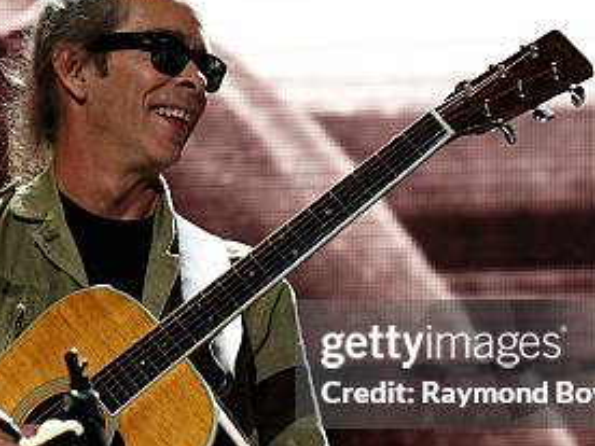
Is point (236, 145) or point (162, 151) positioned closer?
point (162, 151)

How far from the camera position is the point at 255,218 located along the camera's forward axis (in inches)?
408

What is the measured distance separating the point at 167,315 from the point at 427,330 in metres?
2.09

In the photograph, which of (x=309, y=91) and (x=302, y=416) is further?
(x=309, y=91)

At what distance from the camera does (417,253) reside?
10231mm

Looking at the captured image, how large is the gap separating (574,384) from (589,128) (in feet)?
2.02

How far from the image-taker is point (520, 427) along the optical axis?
1010 centimetres

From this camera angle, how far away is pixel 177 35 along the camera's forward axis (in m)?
8.58

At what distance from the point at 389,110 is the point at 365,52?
0.53 ft

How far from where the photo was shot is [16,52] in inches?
417

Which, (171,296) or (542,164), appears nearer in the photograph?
(171,296)

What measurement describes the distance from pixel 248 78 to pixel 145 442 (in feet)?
8.17

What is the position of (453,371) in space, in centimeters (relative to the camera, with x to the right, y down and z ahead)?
(37, 36, 1012)

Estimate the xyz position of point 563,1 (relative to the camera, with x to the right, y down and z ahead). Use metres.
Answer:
(0.64, -0.54, 10.19)

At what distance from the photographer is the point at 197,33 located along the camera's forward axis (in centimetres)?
864

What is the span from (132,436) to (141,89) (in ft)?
2.97

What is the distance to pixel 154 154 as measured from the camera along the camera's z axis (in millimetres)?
8534

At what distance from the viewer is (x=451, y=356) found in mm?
10132

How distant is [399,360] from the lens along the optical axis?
10.2m

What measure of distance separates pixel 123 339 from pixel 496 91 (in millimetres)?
912

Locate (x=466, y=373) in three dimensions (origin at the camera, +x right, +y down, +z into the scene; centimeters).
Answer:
(40, 36, 1010)
